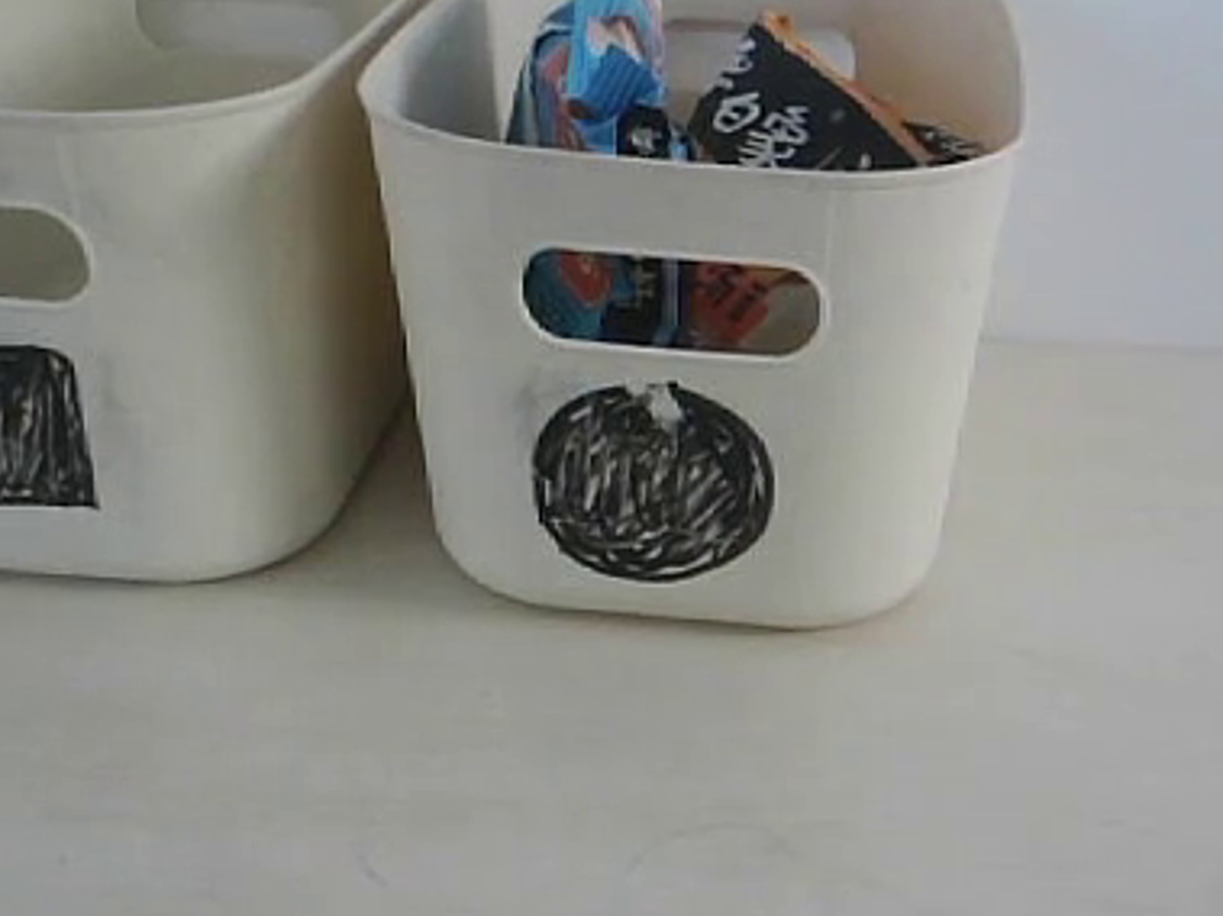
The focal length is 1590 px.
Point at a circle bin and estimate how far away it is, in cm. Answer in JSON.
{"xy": [830, 440], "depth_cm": 43.1}
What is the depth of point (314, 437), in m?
0.500
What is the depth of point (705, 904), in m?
0.382
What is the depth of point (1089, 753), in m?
0.438
